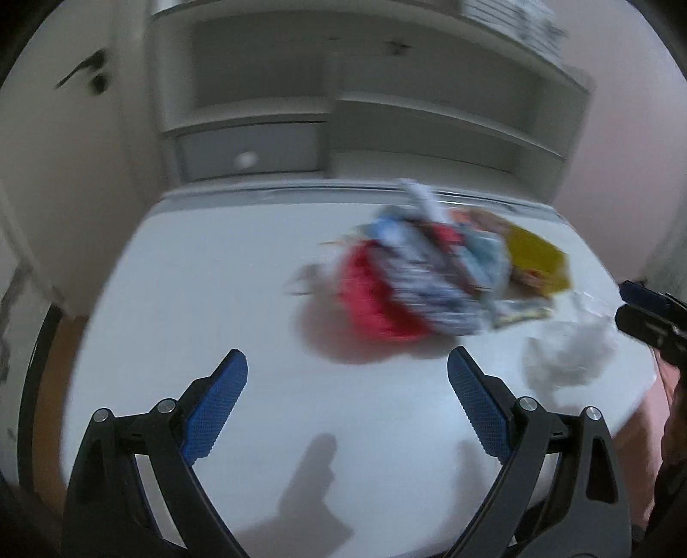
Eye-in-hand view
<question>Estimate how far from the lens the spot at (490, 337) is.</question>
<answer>It's roughly 22.0 centimetres from the lens.</answer>
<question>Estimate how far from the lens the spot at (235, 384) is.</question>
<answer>The spot at (235, 384) sits about 9.5 centimetres away.</answer>
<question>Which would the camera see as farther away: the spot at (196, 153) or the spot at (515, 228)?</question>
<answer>It would be the spot at (196, 153).</answer>
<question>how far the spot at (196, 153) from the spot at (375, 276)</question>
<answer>~34.1 centimetres</answer>
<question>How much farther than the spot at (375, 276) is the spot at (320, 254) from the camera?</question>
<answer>About 5.9 centimetres.</answer>
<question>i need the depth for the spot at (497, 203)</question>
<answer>It's roughly 41.0 centimetres from the lens.</answer>
